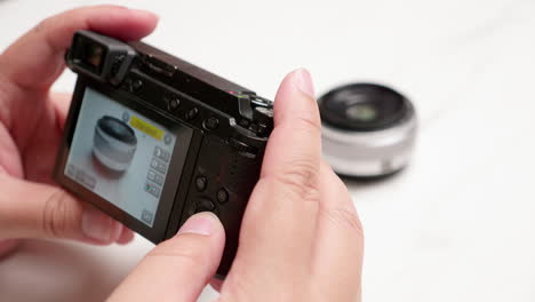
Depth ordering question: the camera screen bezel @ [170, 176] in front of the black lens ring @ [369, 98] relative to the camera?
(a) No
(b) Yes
b
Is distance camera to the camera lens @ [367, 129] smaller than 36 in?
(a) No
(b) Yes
b
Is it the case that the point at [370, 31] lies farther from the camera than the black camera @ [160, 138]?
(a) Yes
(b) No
a
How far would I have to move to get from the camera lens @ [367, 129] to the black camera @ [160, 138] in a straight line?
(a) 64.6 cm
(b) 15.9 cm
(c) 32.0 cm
b
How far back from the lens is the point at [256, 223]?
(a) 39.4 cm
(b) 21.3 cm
a
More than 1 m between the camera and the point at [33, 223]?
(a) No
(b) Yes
a
